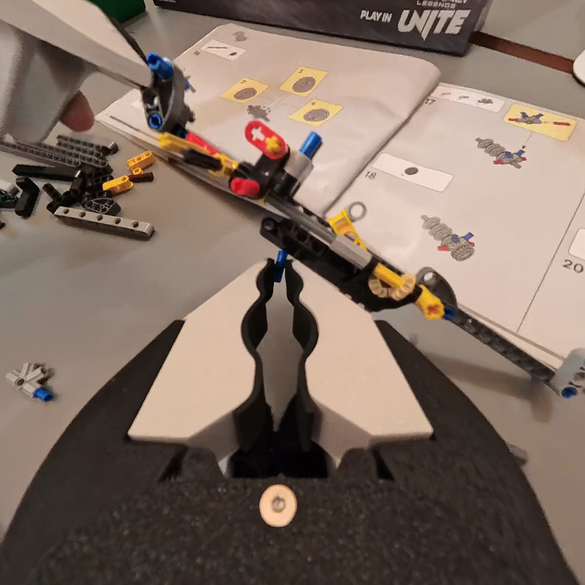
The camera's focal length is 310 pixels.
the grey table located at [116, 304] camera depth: 20 cm
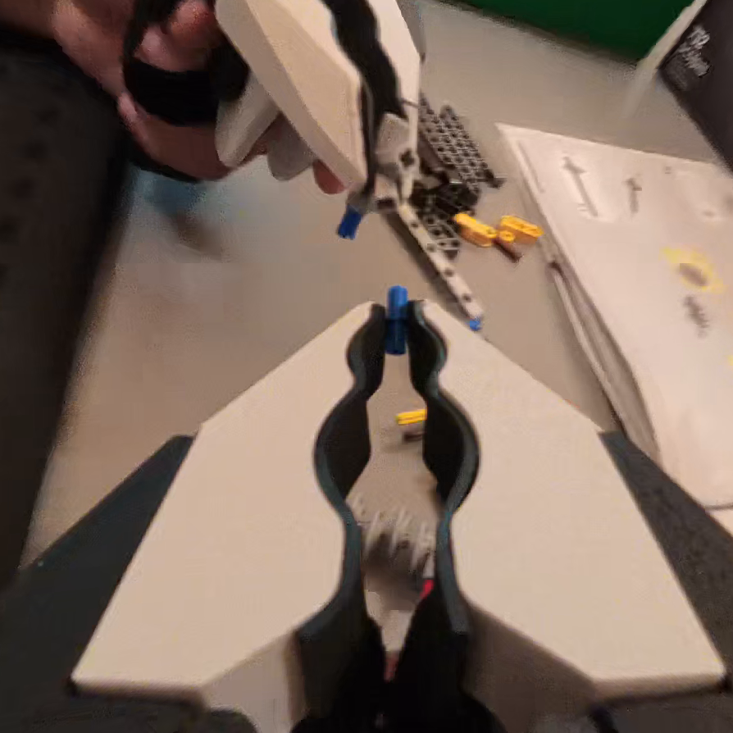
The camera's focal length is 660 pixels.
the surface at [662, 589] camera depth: 7 cm
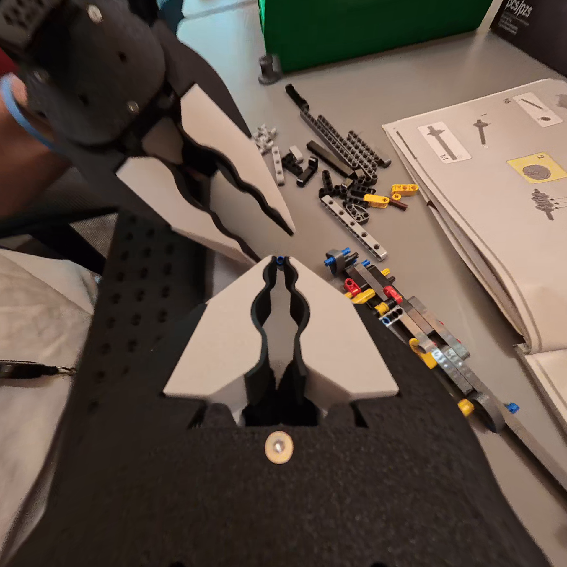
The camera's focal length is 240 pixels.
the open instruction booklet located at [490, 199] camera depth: 21 cm
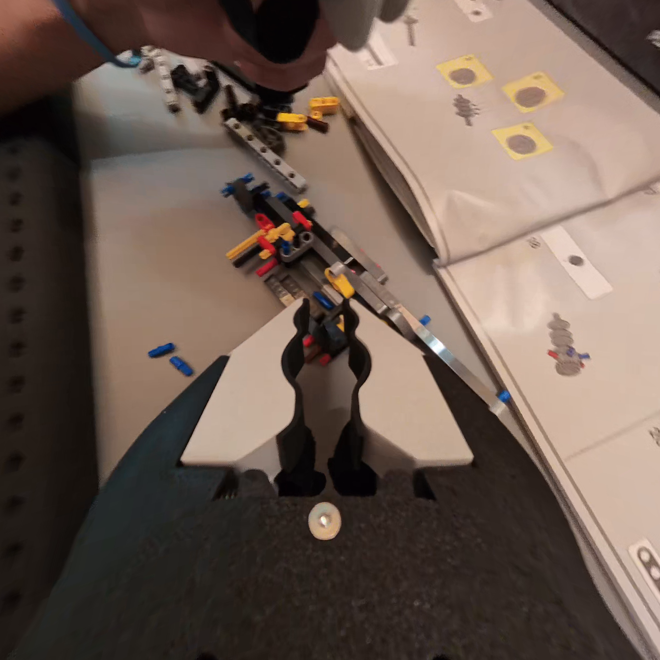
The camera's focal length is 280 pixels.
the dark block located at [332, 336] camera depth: 17 cm
